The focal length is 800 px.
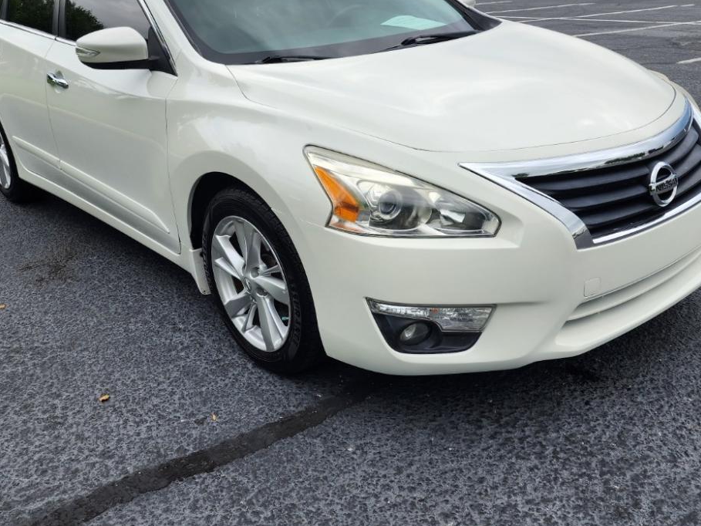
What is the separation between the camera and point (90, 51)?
10.3 ft

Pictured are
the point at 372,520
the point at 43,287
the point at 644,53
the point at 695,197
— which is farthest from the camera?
the point at 644,53

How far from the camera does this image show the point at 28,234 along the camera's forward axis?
15.7 feet

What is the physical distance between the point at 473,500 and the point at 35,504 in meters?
1.29

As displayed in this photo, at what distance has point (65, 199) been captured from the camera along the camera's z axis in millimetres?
4294

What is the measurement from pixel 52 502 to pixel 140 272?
1.83 m

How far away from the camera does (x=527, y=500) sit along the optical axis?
2316mm

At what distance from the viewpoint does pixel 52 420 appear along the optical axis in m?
2.84

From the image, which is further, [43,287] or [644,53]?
[644,53]

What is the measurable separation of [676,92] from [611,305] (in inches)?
45.1

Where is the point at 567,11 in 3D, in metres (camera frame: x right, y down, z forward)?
(4.62, -5.35, 16.95)

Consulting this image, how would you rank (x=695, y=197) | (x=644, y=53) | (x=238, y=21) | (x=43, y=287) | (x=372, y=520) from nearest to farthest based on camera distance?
1. (x=372, y=520)
2. (x=695, y=197)
3. (x=238, y=21)
4. (x=43, y=287)
5. (x=644, y=53)

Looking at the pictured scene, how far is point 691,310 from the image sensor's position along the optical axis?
334cm

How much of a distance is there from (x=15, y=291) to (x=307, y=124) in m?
2.12

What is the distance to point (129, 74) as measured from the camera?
334cm

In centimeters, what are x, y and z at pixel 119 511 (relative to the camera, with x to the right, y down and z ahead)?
(-67, 72, 237)

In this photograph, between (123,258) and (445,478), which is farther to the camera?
(123,258)

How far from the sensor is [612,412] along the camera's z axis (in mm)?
2694

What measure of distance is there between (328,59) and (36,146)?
2183 mm

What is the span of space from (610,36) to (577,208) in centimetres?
1086

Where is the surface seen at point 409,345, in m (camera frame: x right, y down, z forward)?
(0.18, 0.26, 2.50)

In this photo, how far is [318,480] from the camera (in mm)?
2450

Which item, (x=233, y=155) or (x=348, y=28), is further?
(x=348, y=28)
